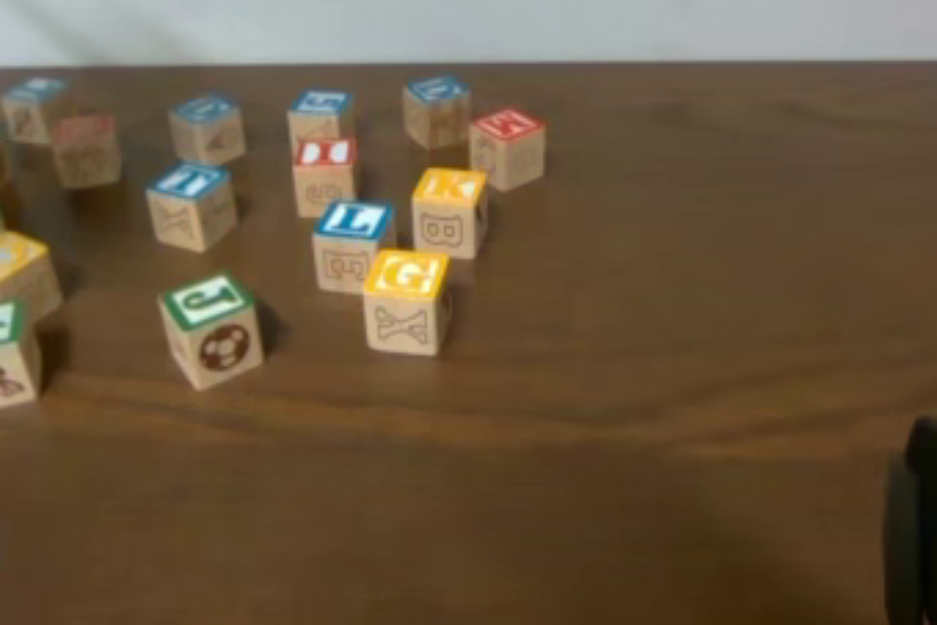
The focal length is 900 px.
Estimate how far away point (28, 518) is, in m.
0.300
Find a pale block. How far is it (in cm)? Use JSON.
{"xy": [205, 309], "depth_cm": 34.5}
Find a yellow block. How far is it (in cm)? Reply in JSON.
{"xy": [409, 271], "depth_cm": 35.8}
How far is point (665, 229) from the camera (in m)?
0.432
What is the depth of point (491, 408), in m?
0.335
